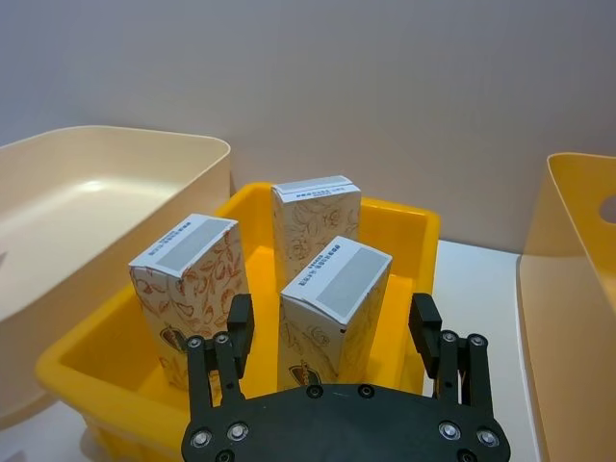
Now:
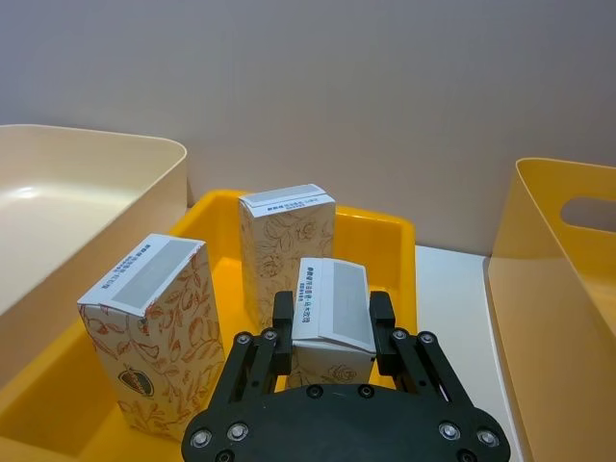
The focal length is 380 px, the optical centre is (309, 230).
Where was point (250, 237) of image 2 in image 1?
[280, 221]
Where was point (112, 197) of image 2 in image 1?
[164, 189]
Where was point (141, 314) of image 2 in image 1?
[179, 275]
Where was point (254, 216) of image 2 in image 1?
[284, 201]
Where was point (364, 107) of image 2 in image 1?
[396, 105]
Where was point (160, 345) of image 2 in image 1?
[194, 305]
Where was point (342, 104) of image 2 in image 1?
[375, 102]
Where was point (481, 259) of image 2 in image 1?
[515, 257]
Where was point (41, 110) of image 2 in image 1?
[107, 113]
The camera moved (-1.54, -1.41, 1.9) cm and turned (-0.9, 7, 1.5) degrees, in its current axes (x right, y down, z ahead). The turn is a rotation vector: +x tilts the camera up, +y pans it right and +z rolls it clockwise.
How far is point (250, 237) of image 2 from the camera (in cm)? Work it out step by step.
Match in image 1: (280, 221)
Lens distortion: small
Without the rotation = (280, 221) rotated by (0.9, -7, -1.5) degrees = (232, 216)
Parallax in y = 216 - 237 = -21 px
Pixels from centre = 216 - 230 = -14 px
Depth = (focal length · move down - pixels from centre · move ahead) / parallax = (380 · (-1.41) - (-14) · 1.9) / (-21) = (-535.8 - (-26.6)) / (-21) = -509.2 / (-21) = 24.2 cm
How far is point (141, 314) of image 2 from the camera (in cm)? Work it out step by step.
Match in image 1: (179, 275)
Lens distortion: small
Without the rotation = (179, 275) rotated by (0.9, -7, -1.5) degrees = (126, 275)
Parallax in y = 275 - 314 = -39 px
Pixels from centre = 275 - 230 = 45 px
Depth = (focal length · move down - pixels from centre · move ahead) / parallax = (380 · (-1.41) - 45 · 1.9) / (-39) = (-535.8 - 85.5) / (-39) = -621.3 / (-39) = 15.9 cm
